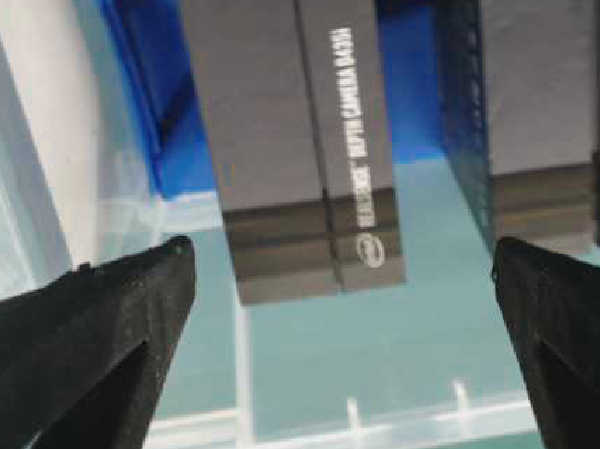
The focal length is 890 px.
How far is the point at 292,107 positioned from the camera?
0.801 feet

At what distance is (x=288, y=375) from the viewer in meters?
0.260

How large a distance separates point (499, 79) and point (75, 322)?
0.531 ft

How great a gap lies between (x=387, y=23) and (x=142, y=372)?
0.208m

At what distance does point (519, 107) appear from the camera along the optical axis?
0.248 m

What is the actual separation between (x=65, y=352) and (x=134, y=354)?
31mm

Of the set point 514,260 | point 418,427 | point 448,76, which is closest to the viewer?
point 514,260

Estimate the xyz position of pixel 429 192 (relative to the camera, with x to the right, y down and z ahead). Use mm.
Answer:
(48, -12, 334)

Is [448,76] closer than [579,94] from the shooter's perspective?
No

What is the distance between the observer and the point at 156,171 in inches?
12.98

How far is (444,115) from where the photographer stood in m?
0.323

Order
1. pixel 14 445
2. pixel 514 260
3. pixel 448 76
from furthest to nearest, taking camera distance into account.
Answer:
pixel 448 76, pixel 514 260, pixel 14 445

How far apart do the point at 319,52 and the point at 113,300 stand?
0.418 feet

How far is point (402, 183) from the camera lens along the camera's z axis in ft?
1.121

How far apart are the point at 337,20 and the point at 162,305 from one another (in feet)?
0.373

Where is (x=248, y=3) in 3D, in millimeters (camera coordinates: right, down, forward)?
(-13, -57, 230)

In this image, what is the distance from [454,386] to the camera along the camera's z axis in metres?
0.244

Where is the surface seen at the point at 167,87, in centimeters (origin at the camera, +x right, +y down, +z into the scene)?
(-4.7, -4.8, 31.8)

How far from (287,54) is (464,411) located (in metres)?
0.105

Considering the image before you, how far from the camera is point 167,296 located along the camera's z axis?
0.499ft

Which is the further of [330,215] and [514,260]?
[330,215]

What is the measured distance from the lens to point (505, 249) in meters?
0.155
